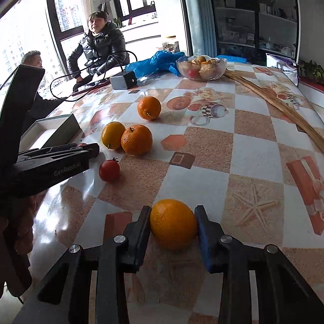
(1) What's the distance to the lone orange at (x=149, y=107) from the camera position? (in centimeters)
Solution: 20.9 cm
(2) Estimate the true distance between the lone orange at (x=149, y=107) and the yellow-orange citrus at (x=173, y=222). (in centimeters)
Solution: 16.6 cm
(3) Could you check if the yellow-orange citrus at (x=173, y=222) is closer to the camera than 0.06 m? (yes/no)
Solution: no
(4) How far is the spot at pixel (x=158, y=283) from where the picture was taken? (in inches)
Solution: 3.6 in
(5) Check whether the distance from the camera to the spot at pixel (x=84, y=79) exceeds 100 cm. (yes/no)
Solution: yes
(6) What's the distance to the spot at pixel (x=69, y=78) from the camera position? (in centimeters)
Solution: 163.1 cm
